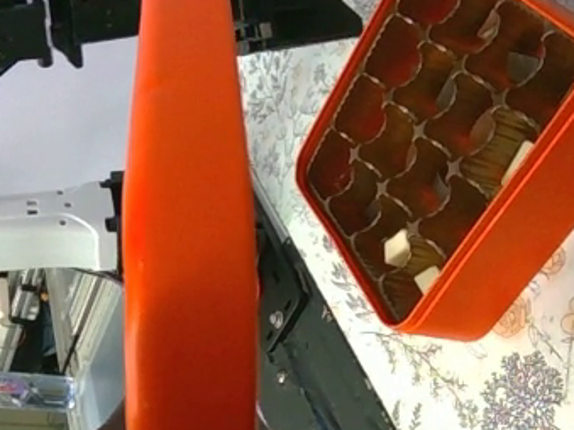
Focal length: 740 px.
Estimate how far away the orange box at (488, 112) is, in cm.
39.1
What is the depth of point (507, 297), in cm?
41.3
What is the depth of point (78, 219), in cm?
58.5
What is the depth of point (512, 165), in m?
0.394
